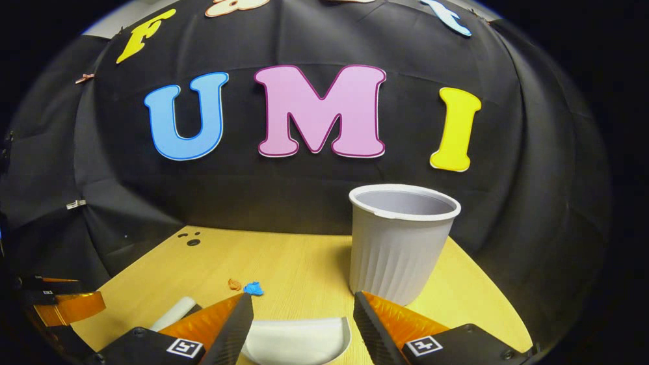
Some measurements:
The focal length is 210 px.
Prompt: What distance is the surface at <429, 100> from the camera at?
[1] 52.3 cm [2] 112.1 cm
Response: [1] 52.3 cm

Prompt: What distance is the surface at <292, 276> from the camera at?
[1] 47.1 cm [2] 28.7 cm
Response: [1] 47.1 cm

Prompt: What distance is the surface at <201, 334> from the camera at?
[1] 4.4 cm [2] 3.0 cm [3] 6.5 cm
Response: [3] 6.5 cm

Prompt: What distance is the surface at <411, 221> from the camera at?
[1] 7.4 cm [2] 18.1 cm [3] 28.3 cm [4] 11.6 cm
Response: [3] 28.3 cm

Prompt: What distance is the surface at <159, 211> from the camera at?
[1] 146.3 cm [2] 67.9 cm [3] 31.5 cm [4] 14.6 cm
Response: [2] 67.9 cm

Prompt: What distance is the surface at <382, 222> from the camera at?
[1] 30.6 cm [2] 16.4 cm [3] 107.5 cm [4] 57.4 cm
Response: [1] 30.6 cm

Prompt: If you measured straight from the surface at <382, 222> to the surface at <411, 221> with a ruler, what would you get?
[1] 6.7 cm [2] 4.6 cm
Response: [2] 4.6 cm

Prompt: The surface at <159, 211> and the surface at <292, 276>: distance?
[1] 45.3 cm [2] 67.6 cm [3] 101.1 cm
Response: [2] 67.6 cm

